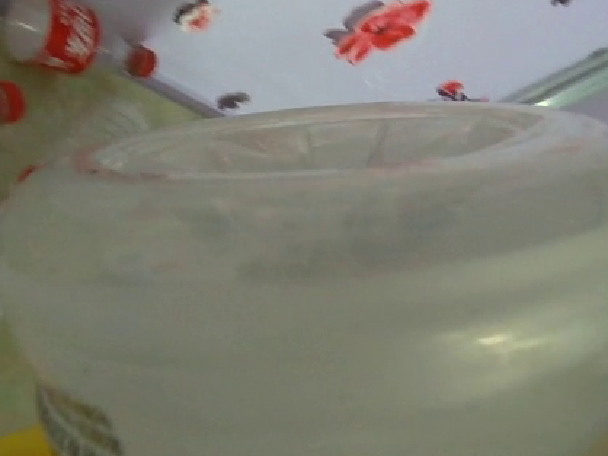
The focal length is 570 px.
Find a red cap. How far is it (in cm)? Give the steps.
Position in the image: (5, 98)
Opposite edges: (4, 82), (4, 123)
Size in the image = 123 − 82 = 41 px
Physical size ≈ 2.9 cm
Depth = focal length × physical size / size in the image = 570 × 2.9 / 41 = 40.3 cm
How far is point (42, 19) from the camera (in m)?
0.448
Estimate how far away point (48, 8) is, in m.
0.448
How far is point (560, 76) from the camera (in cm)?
79.4
